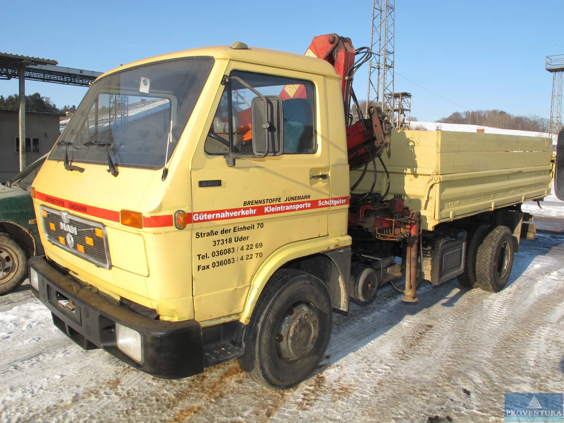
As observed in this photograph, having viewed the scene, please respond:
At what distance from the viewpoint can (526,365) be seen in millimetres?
4020

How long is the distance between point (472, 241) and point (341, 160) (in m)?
3.10

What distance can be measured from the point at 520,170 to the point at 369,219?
10.3 feet

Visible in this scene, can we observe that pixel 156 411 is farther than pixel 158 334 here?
Yes

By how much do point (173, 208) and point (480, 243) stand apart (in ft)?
15.9

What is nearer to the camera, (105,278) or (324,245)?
(105,278)

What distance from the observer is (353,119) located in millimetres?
4488

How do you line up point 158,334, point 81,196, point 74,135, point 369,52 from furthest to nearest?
point 369,52 → point 74,135 → point 81,196 → point 158,334

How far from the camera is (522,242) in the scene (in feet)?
31.1

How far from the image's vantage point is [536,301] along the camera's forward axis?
5734 millimetres

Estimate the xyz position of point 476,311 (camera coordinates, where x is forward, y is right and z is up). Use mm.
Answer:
(5406, 2433, -1258)

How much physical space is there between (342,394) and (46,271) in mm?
2612

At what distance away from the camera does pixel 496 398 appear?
3.46 meters

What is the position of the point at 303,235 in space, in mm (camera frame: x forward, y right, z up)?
(3432, 175, -194)

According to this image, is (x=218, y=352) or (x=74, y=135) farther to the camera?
(x=74, y=135)

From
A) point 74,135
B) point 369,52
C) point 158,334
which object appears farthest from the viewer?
point 369,52

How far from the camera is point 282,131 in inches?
114

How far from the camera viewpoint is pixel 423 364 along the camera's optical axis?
399cm

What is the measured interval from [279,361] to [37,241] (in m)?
3.83

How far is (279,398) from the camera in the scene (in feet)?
11.1

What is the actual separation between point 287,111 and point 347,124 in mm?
1302

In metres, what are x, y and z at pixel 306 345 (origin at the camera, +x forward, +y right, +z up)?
(3.56, 0.20, -1.11)

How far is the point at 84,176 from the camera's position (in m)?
3.12
